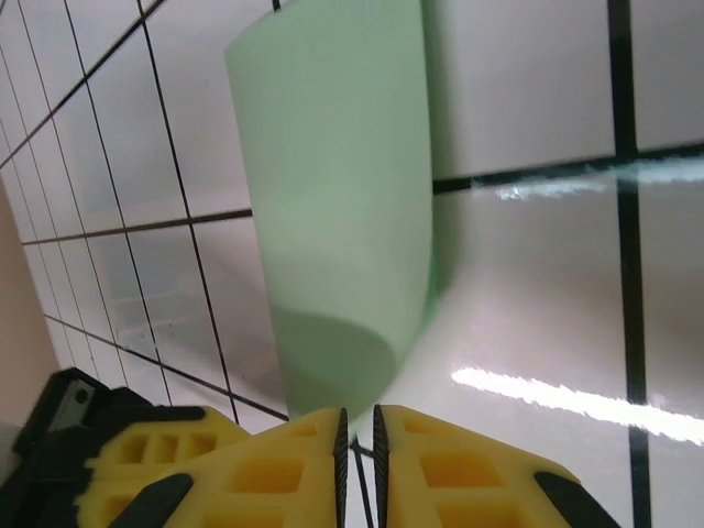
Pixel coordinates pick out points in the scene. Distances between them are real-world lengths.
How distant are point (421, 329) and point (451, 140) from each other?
5.8cm

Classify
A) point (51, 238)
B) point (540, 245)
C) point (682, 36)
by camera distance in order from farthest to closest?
point (51, 238) > point (540, 245) > point (682, 36)

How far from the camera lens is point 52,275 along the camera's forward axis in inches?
19.80

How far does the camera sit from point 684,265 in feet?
0.285

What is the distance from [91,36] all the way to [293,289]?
0.694 feet

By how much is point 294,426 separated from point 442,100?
88 millimetres

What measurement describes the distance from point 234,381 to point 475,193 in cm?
17.9

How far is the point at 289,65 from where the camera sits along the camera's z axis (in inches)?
5.87

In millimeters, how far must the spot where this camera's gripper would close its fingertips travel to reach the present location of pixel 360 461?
97

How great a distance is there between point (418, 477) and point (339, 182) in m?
0.104

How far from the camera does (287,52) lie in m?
0.148

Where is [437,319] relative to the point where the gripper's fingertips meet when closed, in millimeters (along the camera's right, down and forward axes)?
(24, -19, 40)

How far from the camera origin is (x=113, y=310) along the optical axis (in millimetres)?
365

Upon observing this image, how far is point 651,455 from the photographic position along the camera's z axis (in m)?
0.100

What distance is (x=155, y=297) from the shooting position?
0.951ft

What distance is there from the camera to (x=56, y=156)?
36.8cm

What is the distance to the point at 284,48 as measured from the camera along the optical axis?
0.149 meters

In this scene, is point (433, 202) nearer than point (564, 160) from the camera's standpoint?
No

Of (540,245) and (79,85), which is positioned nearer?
(540,245)

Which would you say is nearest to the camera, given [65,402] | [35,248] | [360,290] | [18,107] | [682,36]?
[682,36]

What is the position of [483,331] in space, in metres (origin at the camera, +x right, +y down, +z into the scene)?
(0.037, 0.018, 0.123)

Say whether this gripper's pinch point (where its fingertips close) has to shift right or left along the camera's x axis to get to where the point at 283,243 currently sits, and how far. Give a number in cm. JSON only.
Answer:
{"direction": "left", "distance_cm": 3.0}

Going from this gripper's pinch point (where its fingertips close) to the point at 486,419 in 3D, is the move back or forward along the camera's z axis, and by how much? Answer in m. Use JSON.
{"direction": "forward", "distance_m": 0.037}

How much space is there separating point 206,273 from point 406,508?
0.646ft

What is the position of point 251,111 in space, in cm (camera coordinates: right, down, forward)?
(-3.9, -6.2, 17.0)

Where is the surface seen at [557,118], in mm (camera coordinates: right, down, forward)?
(46, -34, 96)

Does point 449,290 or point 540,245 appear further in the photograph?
point 449,290
